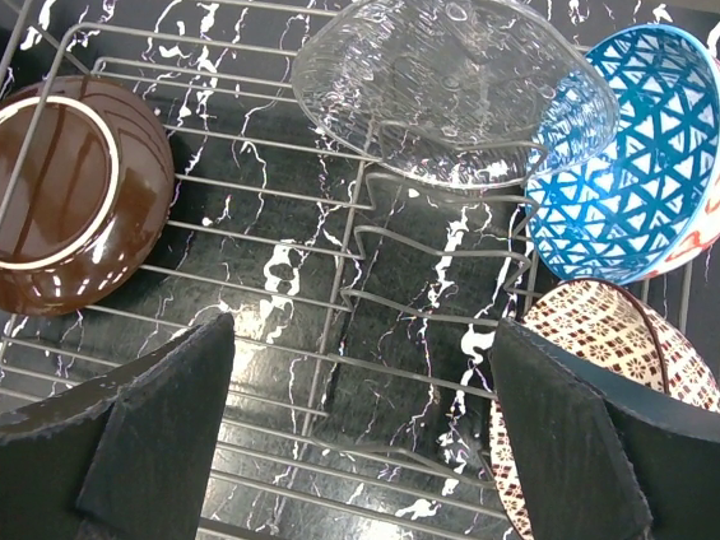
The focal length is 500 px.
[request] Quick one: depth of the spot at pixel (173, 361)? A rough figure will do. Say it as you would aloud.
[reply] eleven centimetres
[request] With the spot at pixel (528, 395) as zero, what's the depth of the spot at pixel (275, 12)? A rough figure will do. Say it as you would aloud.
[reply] twenty-four centimetres
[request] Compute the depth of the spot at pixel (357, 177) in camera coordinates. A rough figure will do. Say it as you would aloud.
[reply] thirty-two centimetres
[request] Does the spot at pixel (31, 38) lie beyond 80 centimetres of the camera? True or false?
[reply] false
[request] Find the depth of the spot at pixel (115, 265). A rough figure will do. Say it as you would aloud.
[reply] twenty-nine centimetres
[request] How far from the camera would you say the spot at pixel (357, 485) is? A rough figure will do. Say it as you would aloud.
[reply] twenty-nine centimetres
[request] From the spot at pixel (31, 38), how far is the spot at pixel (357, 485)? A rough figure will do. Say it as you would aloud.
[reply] thirty-nine centimetres
